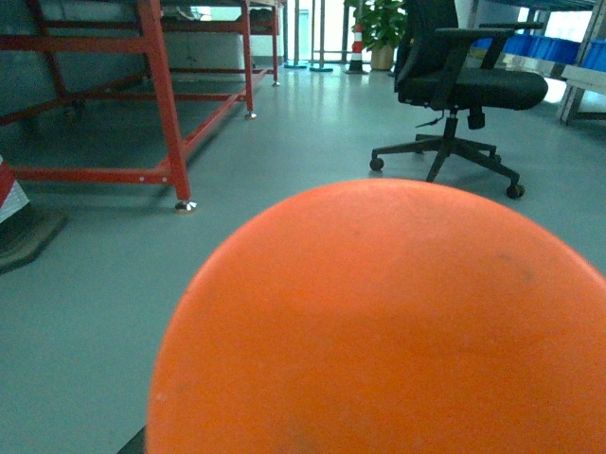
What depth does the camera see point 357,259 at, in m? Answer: It's 0.082 m away.
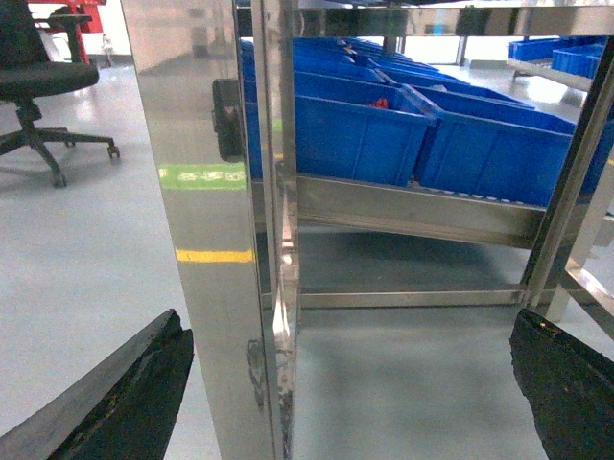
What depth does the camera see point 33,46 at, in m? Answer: It's 1.737 m away.
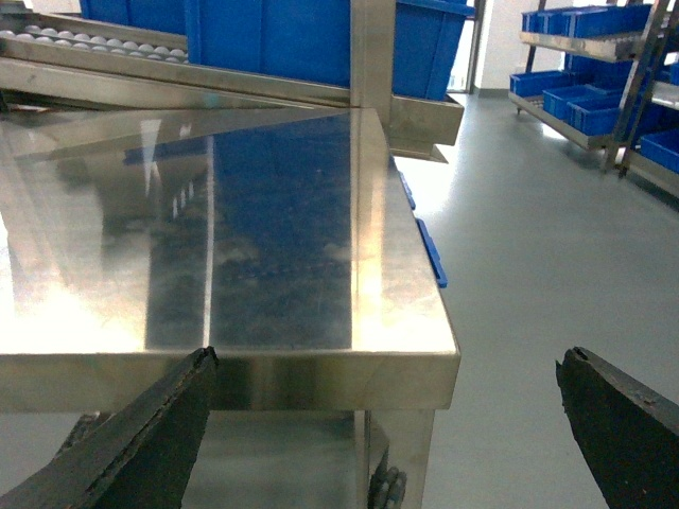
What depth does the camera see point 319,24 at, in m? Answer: It's 0.690 m away.
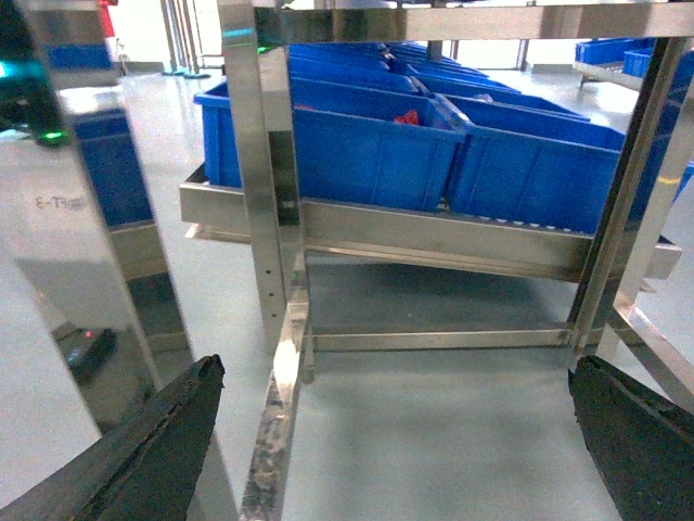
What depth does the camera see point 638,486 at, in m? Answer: It's 0.079 m away.
